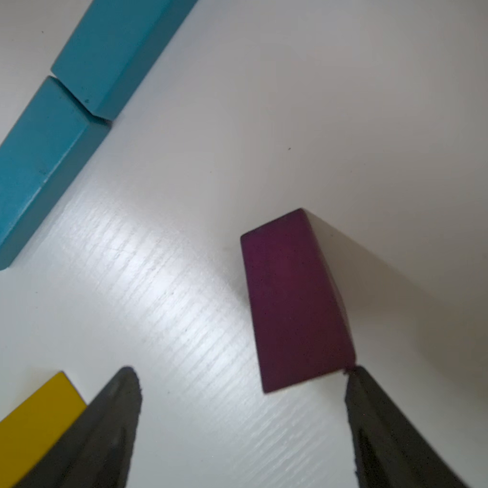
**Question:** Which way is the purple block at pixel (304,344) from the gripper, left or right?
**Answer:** right

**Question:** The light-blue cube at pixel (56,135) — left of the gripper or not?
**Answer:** Yes

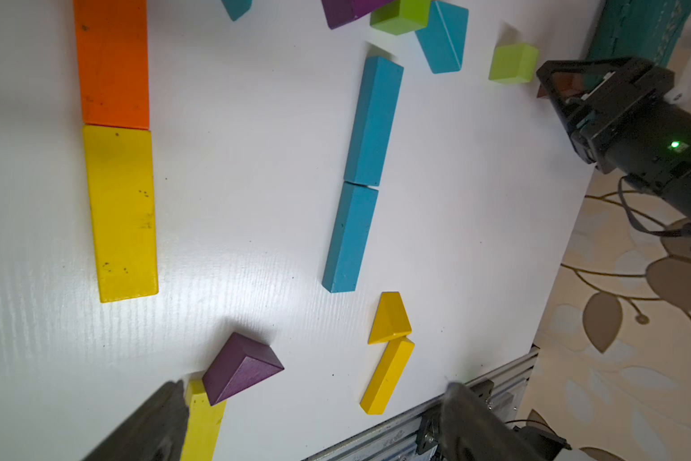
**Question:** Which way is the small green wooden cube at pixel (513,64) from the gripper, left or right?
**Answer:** right

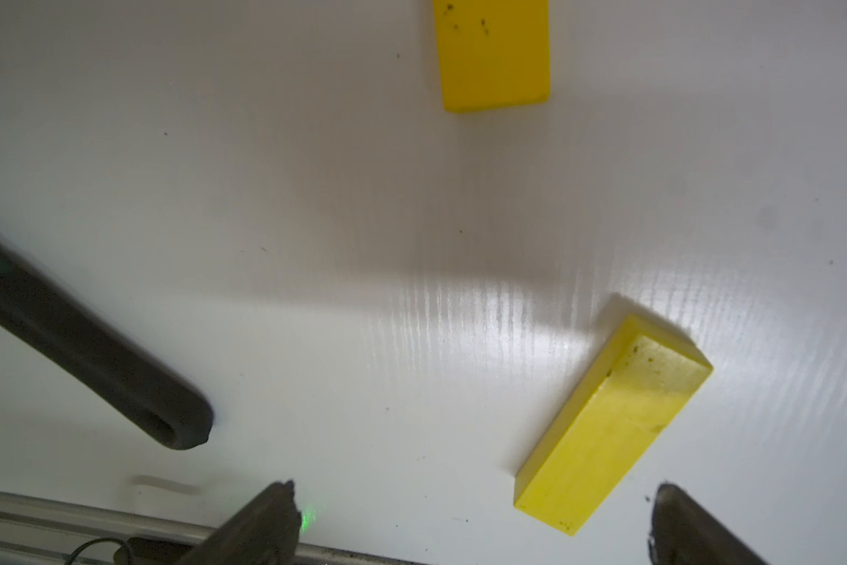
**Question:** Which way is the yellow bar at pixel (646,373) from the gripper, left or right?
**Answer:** right

